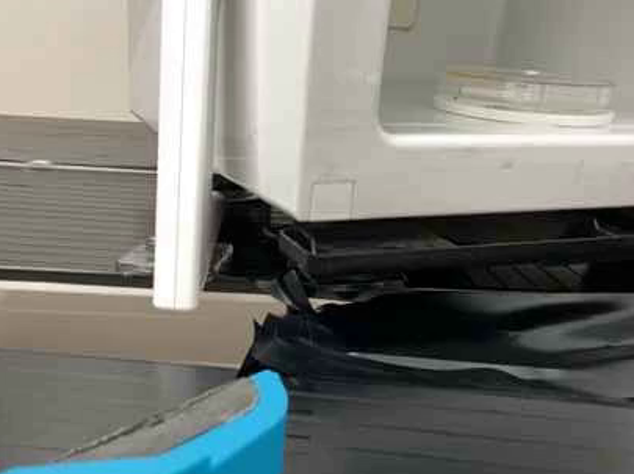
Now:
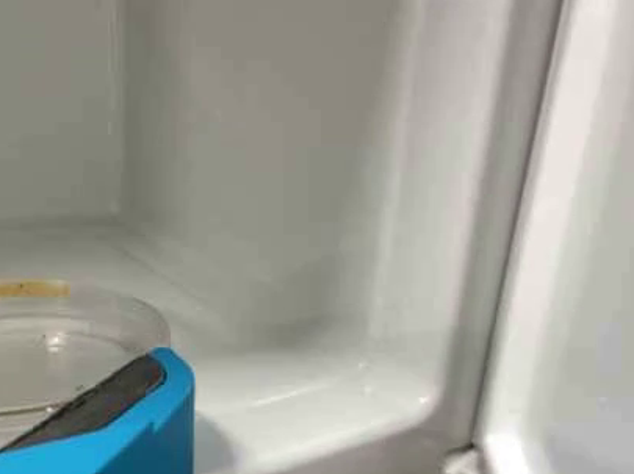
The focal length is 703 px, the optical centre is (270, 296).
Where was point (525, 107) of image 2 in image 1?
out of view
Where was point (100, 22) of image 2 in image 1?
out of view
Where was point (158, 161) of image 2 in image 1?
[540, 37]
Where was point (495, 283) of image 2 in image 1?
out of view
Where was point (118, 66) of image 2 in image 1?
out of view
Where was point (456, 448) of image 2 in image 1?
out of view
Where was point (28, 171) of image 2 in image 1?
[440, 48]
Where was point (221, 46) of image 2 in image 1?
out of view
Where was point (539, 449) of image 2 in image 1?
out of view
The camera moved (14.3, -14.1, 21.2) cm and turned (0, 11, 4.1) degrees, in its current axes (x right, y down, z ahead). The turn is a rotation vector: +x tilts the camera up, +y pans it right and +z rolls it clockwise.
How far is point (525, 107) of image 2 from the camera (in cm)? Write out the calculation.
Same point in image 1: out of view, so can't triangulate
Depth by eye: about 19.0 cm
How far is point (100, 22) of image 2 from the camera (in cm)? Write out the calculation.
Same point in image 1: out of view, so can't triangulate
Depth by eye: about 37.6 cm
